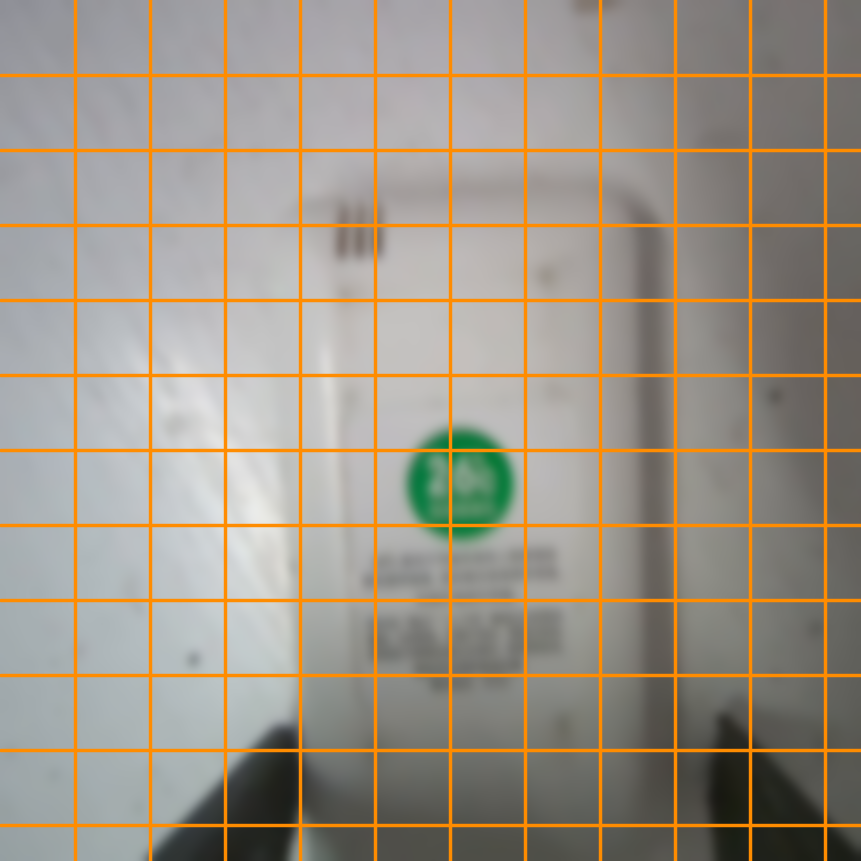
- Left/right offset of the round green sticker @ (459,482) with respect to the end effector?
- 6 millimetres to the left
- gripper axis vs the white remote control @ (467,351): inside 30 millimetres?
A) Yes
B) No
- B)
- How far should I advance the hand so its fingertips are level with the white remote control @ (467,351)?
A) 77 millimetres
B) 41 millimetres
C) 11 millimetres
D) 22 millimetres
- C)
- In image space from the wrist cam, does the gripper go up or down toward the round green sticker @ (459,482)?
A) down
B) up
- B)
